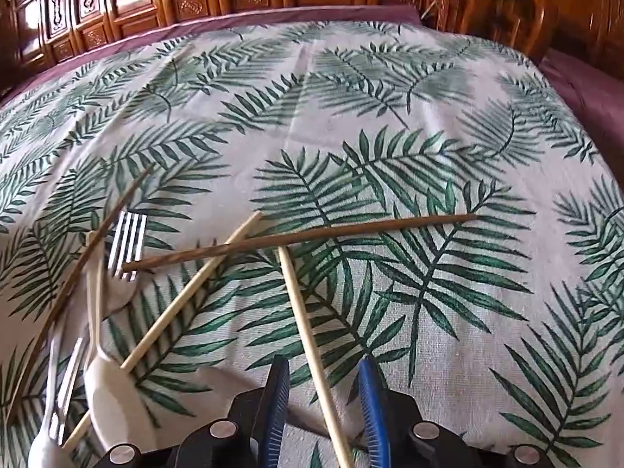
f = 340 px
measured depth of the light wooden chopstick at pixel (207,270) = 6.6 in
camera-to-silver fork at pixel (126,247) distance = 7.2 in
